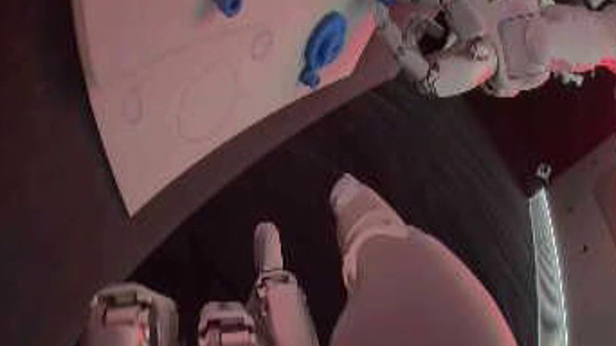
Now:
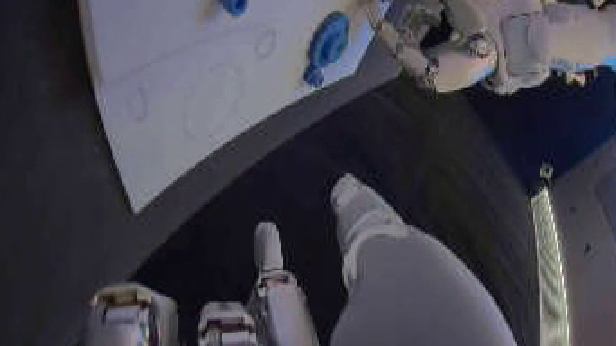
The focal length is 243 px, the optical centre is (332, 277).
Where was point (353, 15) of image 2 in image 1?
[351, 16]
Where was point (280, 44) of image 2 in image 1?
[276, 45]
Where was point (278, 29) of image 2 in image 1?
[274, 30]
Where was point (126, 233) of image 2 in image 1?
[123, 235]
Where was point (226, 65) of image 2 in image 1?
[221, 67]
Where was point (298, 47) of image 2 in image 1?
[294, 48]
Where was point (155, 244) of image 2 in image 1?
[152, 245]
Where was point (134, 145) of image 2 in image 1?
[129, 147]
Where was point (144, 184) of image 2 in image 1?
[140, 186]
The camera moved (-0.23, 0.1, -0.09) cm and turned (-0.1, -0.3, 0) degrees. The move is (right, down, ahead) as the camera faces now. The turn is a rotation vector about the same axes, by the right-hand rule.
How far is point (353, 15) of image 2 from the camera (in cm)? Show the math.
Match in image 1: (351, 16)
Lens distortion: too large to triangulate
Estimated depth ≈ 23.4 cm
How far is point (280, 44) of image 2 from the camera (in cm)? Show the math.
Match in image 1: (276, 45)
Lens distortion: too large to triangulate
Estimated depth ≈ 18.5 cm
